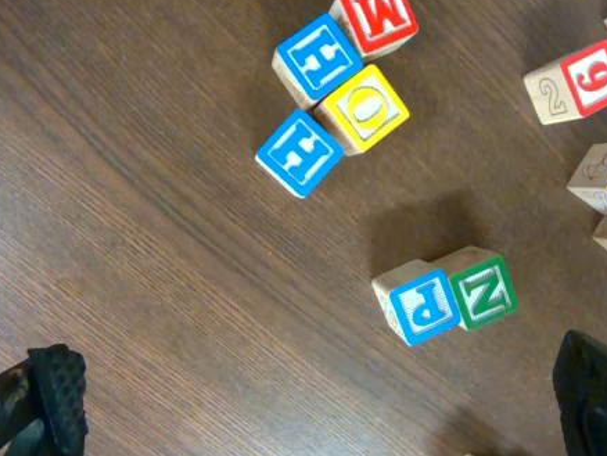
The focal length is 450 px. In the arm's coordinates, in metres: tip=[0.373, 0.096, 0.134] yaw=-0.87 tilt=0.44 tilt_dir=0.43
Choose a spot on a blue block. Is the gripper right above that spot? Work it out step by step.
Blue block: pixel (423, 300)
Going straight down, the gripper lands at: (268, 265)
Offset right in the image ≈ 0.073 m
Offset up in the image ≈ -0.013 m
Image right, in the arm's axes = (cos(yaw), sin(yaw)) = (cos(-0.87), sin(-0.87)) = (0.645, -0.764)
Image up, in the arm's axes = (-sin(yaw), cos(yaw)) = (0.764, 0.645)
Move = offset right × image right + offset up × image up = 0.073 × (0.645, -0.764) + (-0.013) × (0.764, 0.645) = (0.037, -0.064) m
Target = tip + move = (0.373, 0.096) + (0.037, -0.064) = (0.410, 0.032) m
Distance to move = √(0.037² + (-0.064)²) = 0.074 m
Lined up (within 0.02 m)? 0.074 ≥ 0.02, so no
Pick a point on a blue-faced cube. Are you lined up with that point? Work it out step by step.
Blue-faced cube: pixel (300, 154)
Going straight down, the gripper lands at: (268, 265)
Offset right in the image ≈ 0.012 m
Offset up in the image ≈ 0.055 m
Image right, in the arm's axes = (cos(yaw), sin(yaw)) = (cos(-0.87), sin(-0.87)) = (0.645, -0.764)
Image up, in the arm's axes = (-sin(yaw), cos(yaw)) = (0.764, 0.645)
Move = offset right × image right + offset up × image up = 0.012 × (0.645, -0.764) + 0.055 × (0.764, 0.645) = (0.050, 0.026) m
Target = tip + move = (0.373, 0.096) + (0.050, 0.026) = (0.423, 0.122) m
Distance to move = √(0.050² + 0.026²) = 0.056 m
Lined up (within 0.02 m)? 0.056 ≥ 0.02, so no
